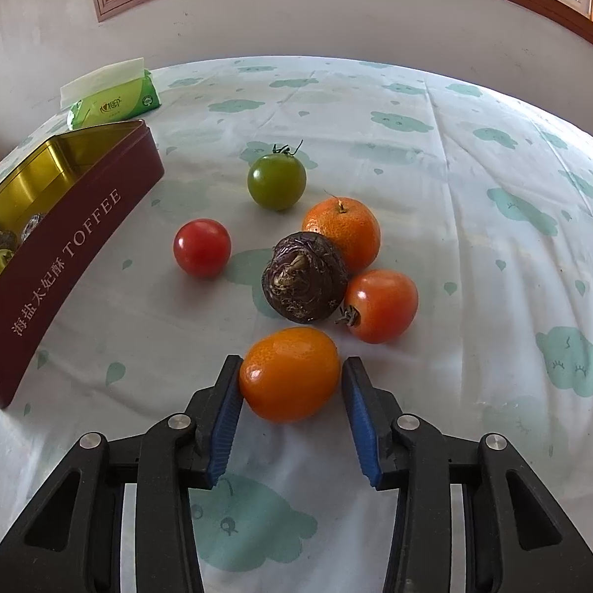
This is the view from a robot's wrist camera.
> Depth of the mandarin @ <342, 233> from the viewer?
13.7 cm
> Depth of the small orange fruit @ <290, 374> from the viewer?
9.8 cm
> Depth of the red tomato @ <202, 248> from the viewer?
14.6 cm
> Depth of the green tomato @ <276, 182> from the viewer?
16.9 cm
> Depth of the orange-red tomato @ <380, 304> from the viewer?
11.7 cm
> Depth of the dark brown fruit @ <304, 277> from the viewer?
12.1 cm
